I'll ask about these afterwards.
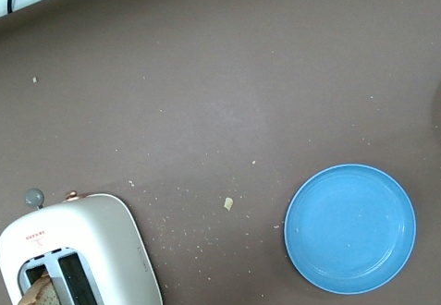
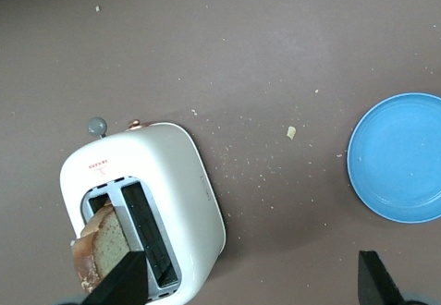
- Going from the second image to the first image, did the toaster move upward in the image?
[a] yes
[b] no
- b
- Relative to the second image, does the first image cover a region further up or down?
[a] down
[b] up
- b
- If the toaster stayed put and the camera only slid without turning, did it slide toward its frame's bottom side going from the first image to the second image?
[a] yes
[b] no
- a
